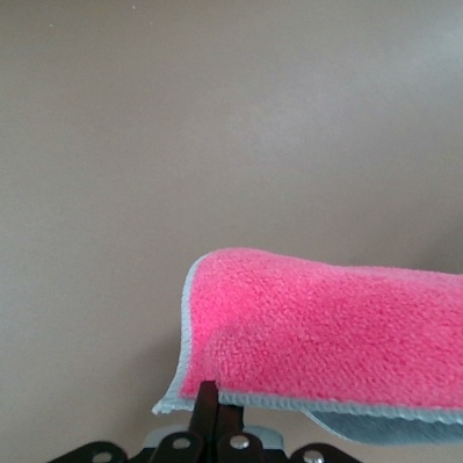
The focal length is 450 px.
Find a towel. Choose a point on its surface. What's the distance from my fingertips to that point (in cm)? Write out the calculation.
Where the fingertips would meet: pixel (221, 408), depth ≈ 16.4 cm
Towel: pixel (393, 355), depth ≈ 16.9 cm
Forward = object depth - fingertip depth = 16.9 - 16.4 = 0.5 cm
Right of the fingertips ≈ 6.5 cm
Down from the fingertips ≈ -1.8 cm
Straight-line distance = sqrt(forward^2 + right^2 + down^2) = sqrt(0.5^2 + 6.5^2 + (-1.8)^2) = 6.8 cm
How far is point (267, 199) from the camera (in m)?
0.502
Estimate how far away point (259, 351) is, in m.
0.166
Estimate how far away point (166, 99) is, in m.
0.466
